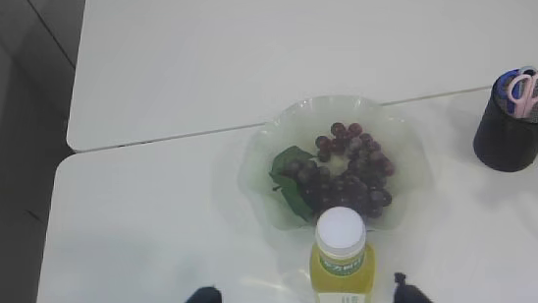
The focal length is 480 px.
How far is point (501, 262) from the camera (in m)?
0.571
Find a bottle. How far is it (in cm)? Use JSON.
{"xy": [343, 259], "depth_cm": 39.6}
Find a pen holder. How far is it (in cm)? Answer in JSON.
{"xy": [507, 143], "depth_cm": 58.7}
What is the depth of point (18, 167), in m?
1.205
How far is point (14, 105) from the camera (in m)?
1.236
